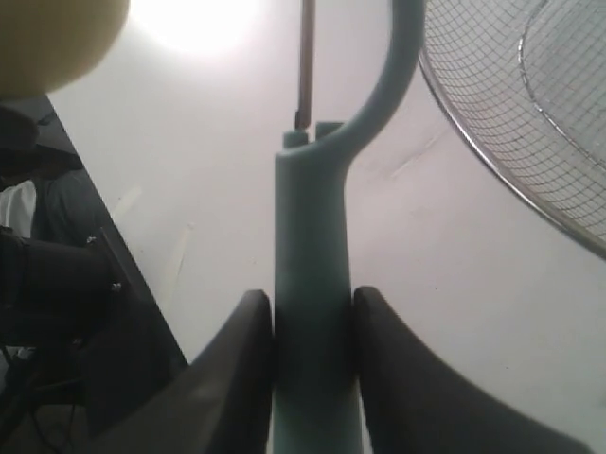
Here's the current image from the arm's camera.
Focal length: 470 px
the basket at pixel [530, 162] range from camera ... 283 mm
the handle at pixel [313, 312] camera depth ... 105 mm
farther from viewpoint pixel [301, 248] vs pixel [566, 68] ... Pixel [566, 68]
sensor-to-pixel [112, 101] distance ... 553 mm
